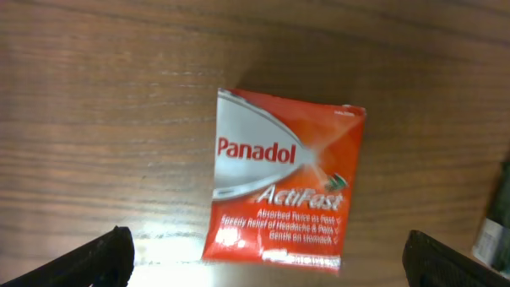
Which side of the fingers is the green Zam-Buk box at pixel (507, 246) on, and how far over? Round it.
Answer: Right 13 cm.
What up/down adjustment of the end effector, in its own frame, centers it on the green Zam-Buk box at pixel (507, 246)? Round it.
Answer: Down 4 cm.
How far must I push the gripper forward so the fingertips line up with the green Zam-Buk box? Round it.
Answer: Roughly 4 cm.
